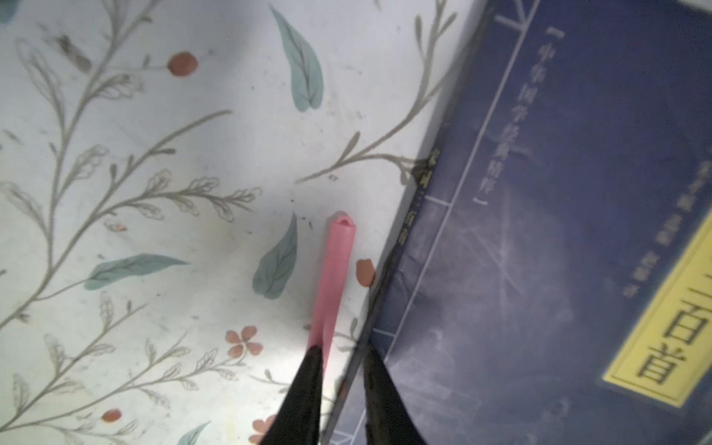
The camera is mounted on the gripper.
| gap fingertips the pink stylus | 2 inches |
